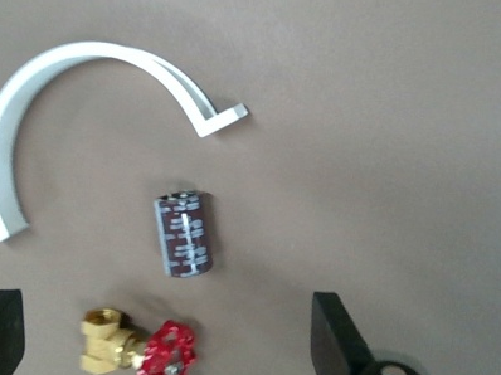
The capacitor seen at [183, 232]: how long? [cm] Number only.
4.9
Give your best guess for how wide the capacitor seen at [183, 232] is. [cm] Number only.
2.8
